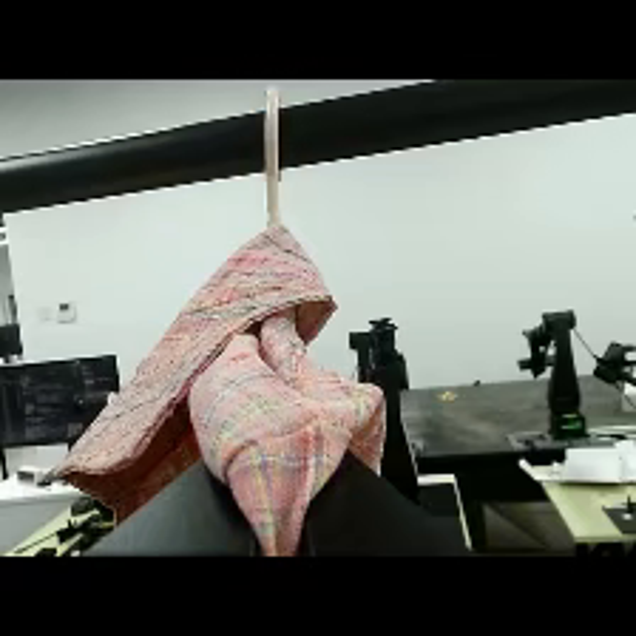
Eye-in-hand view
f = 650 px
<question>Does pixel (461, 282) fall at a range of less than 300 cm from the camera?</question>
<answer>Yes</answer>
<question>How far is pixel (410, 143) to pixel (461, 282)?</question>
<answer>228.2 cm</answer>
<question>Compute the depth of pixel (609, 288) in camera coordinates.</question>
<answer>232.6 cm</answer>
